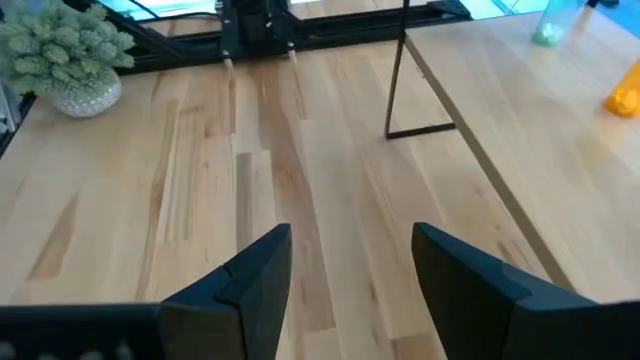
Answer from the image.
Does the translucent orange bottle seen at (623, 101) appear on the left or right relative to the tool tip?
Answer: Right
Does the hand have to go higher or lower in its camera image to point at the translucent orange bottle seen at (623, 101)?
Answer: Up
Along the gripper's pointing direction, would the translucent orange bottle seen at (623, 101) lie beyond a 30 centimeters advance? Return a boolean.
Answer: False
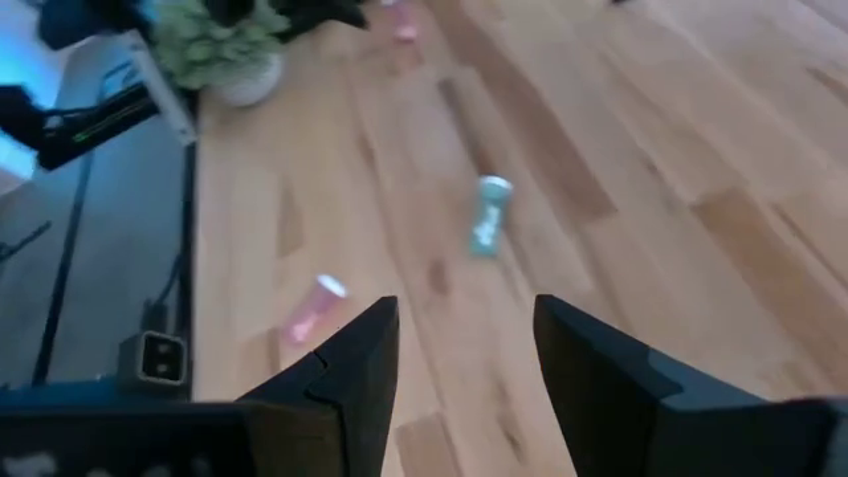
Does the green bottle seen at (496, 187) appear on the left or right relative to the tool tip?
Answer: Right
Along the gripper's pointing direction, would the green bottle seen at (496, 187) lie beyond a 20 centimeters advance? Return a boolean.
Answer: True
